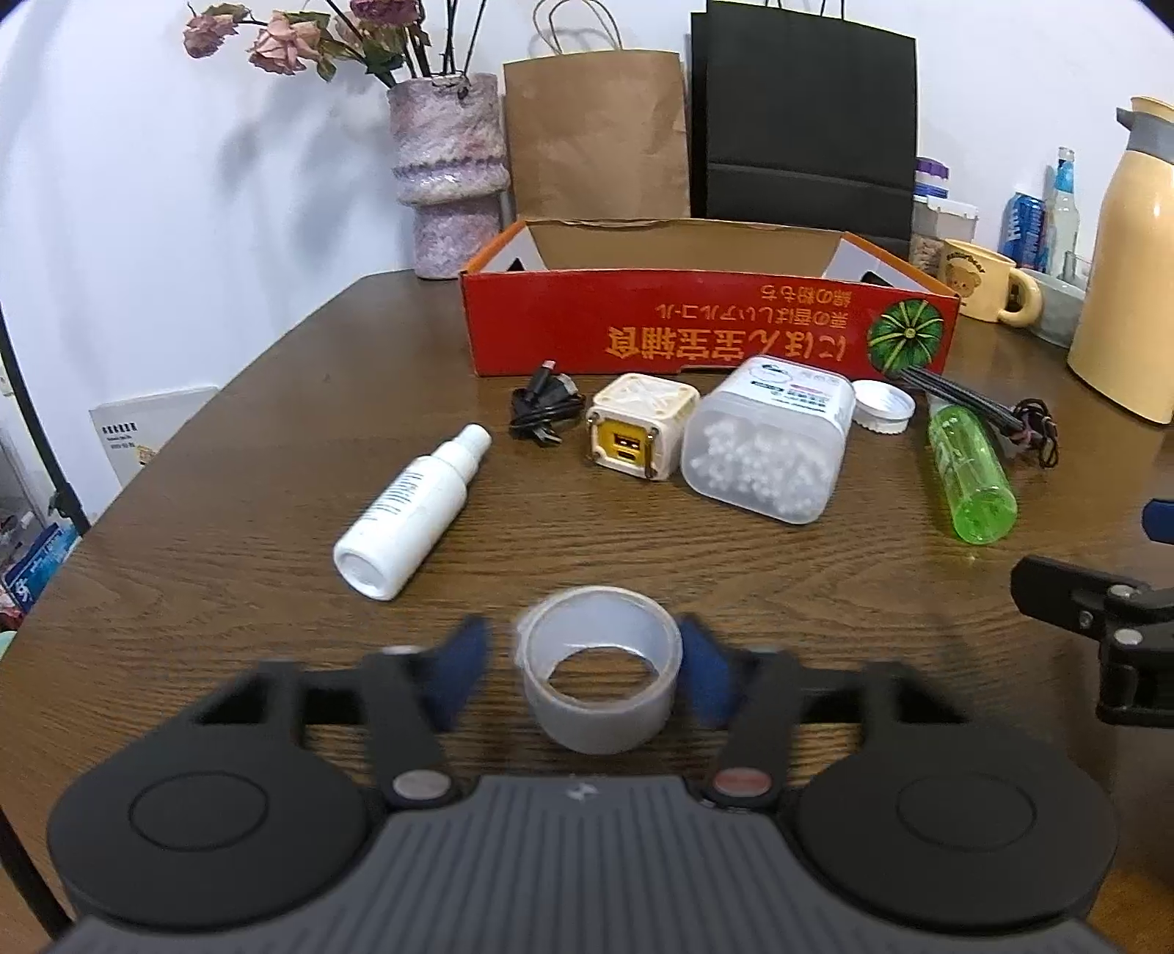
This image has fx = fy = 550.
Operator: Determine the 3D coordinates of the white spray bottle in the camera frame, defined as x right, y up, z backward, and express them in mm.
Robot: -65, -6, -199
